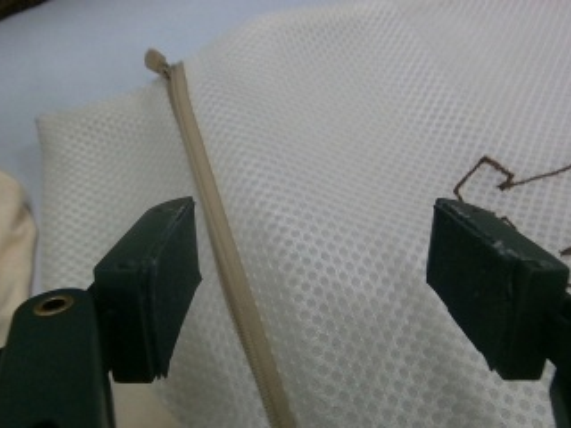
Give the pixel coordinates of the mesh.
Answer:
(361, 134)

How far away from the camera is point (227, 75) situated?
8.00 inches

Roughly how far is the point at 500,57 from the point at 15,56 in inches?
11.98

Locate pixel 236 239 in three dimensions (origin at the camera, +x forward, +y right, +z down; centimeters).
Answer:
(14.6, -1.8, 1.0)

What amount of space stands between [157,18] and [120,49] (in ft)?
0.119

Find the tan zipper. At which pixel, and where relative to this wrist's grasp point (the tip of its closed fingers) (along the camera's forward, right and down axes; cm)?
(209, 205), offset (4.4, -4.1, -1.0)

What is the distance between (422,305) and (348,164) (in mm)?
65

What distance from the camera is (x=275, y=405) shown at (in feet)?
0.381

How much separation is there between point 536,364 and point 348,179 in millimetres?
100

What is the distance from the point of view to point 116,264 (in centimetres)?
6.9

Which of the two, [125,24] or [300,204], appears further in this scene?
[125,24]

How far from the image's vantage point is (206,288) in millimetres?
140

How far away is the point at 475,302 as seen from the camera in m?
0.080

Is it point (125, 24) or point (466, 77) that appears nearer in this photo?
point (466, 77)

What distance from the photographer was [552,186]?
5.78 inches

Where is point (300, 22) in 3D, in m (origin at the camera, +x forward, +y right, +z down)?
(0.223, 0.009, -0.111)

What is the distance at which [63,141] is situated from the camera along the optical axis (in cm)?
19.8

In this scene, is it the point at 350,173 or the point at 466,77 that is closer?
the point at 350,173

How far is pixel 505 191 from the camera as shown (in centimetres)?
14.9
